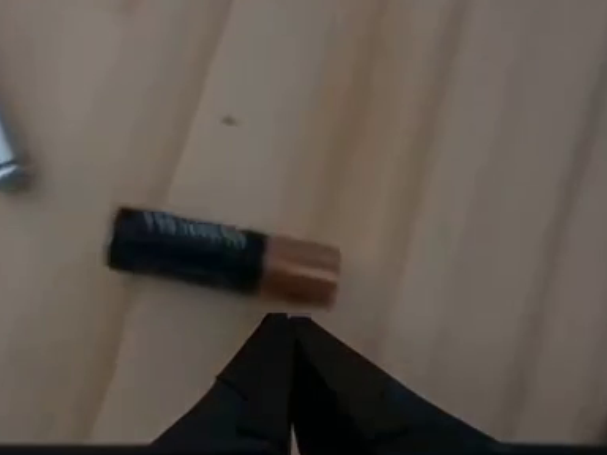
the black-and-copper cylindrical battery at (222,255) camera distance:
10.4 cm
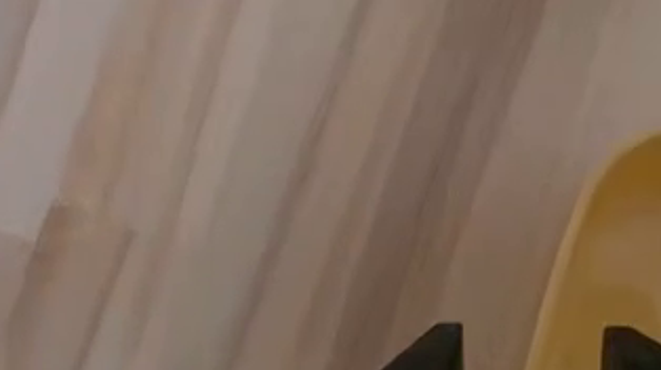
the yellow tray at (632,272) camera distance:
18.5 cm
